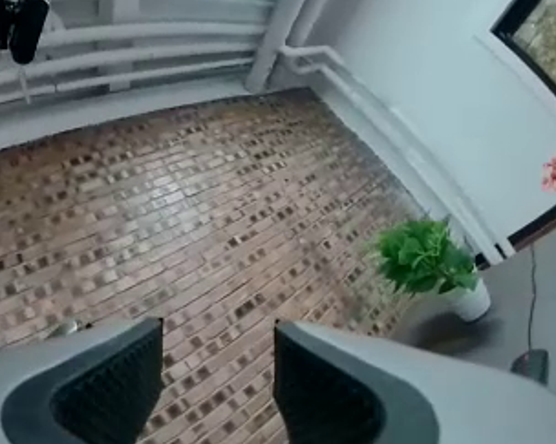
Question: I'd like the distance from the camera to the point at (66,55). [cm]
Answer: Roughly 108.8 cm.

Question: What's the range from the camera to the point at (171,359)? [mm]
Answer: 1030 mm or so.

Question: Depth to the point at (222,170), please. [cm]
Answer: Close to 163.0 cm.

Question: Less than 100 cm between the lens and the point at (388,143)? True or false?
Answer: False

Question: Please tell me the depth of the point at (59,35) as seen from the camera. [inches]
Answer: Maybe 35.3 in.

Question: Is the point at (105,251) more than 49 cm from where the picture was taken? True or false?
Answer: True

